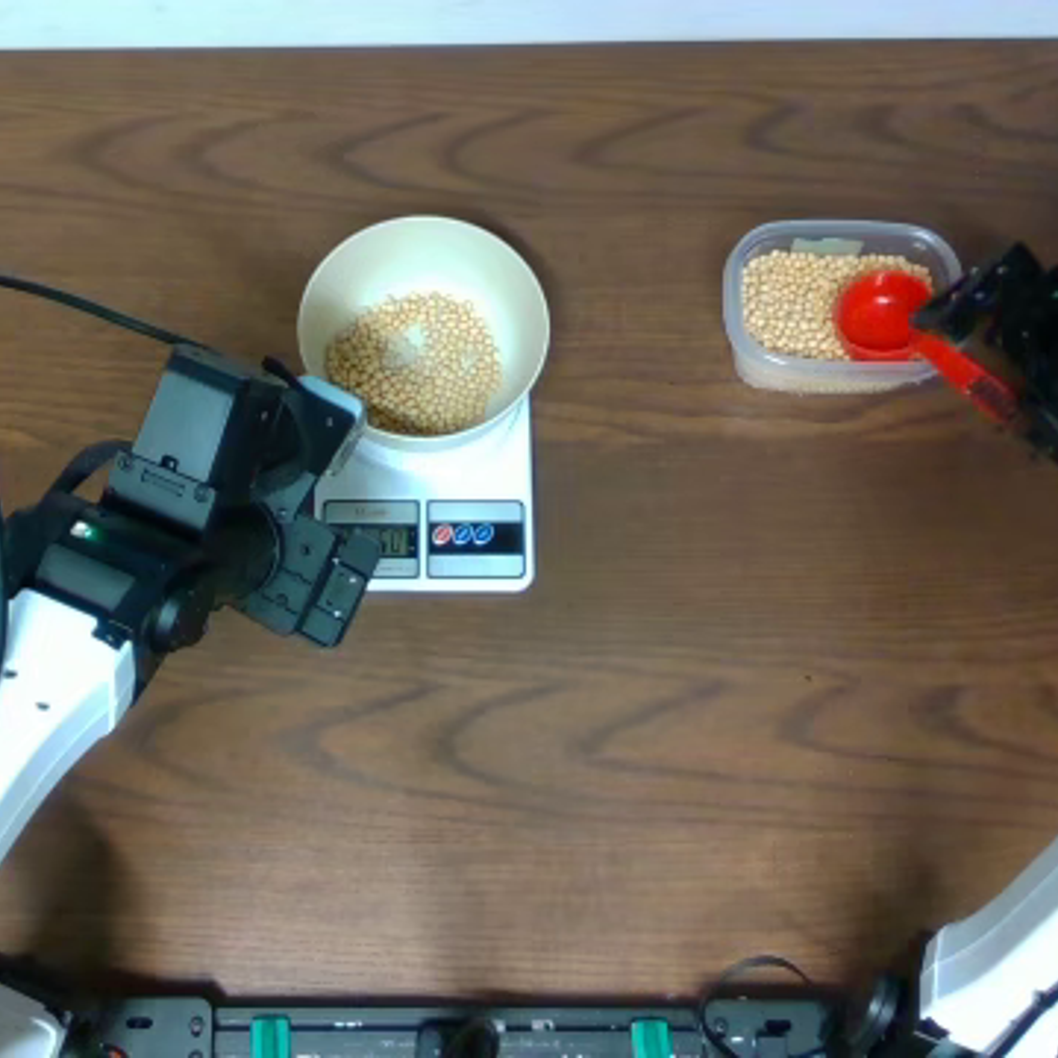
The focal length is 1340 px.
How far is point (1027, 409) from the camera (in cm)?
81.7
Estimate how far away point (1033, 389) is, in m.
0.798
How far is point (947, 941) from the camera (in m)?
0.679
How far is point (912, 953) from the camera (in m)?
0.715
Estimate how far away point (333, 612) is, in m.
0.722
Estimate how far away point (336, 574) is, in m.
0.720
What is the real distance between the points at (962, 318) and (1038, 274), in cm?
4.9
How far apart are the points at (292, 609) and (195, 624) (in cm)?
13.5
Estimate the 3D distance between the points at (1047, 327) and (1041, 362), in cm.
2.3
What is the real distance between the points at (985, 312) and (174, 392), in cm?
51.6
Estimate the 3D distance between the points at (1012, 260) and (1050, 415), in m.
0.097
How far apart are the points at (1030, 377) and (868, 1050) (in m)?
0.397
